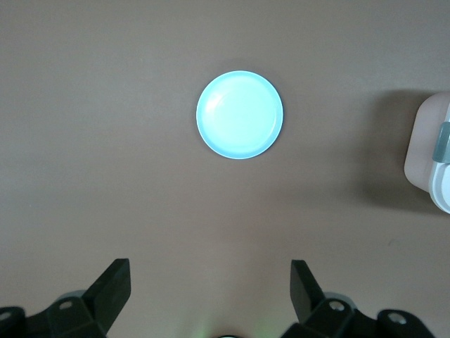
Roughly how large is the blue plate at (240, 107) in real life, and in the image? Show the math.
Real span: about 18.5 cm
Opposite edges: (239, 71), (239, 158)
Span in pixels = 158 - 71 = 87 px
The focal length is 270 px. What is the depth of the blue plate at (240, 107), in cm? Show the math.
Depth = focal length * real span / span in pixels = 270 * 18.5 / 87 = 57.4 cm
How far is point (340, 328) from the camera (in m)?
0.092
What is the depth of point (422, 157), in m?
0.509
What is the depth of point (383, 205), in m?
0.611
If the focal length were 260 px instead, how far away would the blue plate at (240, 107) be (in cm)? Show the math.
Depth = focal length * real span / span in pixels = 260 * 18.5 / 87 = 55.3 cm
